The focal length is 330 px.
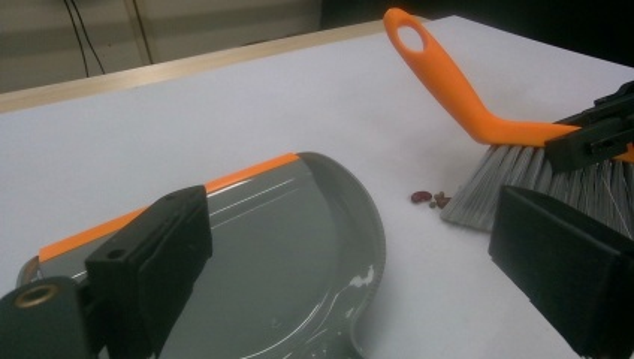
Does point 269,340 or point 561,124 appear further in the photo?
point 561,124

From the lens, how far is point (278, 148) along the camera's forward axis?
27.9cm

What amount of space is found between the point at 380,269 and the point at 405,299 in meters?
0.021

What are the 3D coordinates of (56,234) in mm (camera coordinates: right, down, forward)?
(-162, 34, 199)

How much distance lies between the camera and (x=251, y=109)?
32.5 cm

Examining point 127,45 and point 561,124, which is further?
point 127,45

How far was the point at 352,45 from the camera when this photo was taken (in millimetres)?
481

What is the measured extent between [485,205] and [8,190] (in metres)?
0.331

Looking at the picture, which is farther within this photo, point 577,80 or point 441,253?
point 577,80

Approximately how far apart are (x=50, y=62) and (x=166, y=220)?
140.9 centimetres

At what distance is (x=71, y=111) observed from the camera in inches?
11.92

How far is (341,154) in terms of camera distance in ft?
0.913

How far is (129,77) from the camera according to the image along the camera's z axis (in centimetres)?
40.4

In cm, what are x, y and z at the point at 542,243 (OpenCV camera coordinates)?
(5.1, 1.4, 7.3)

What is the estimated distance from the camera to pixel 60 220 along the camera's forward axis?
8.17 inches

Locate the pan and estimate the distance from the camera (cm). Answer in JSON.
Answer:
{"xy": [299, 247], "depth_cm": 20.2}

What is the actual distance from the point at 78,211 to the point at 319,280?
0.166 m

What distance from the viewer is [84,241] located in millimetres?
189
